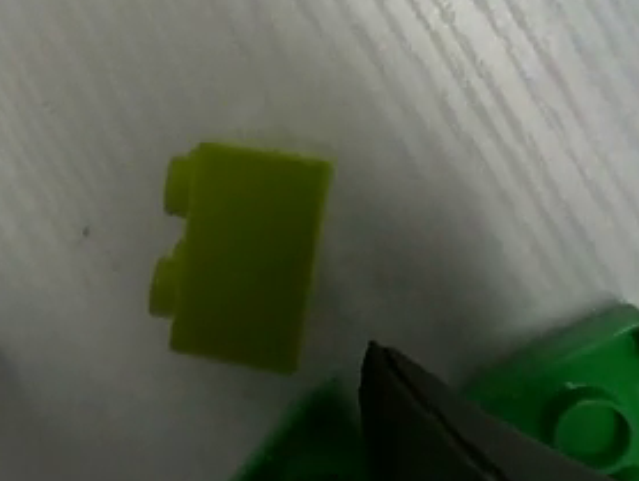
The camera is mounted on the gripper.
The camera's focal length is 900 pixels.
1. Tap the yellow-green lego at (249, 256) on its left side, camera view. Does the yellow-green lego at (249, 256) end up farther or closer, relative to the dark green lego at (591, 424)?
Closer.
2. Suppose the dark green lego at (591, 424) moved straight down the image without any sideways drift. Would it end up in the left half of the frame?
No.
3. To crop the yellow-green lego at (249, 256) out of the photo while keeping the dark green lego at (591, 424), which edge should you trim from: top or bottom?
Top.
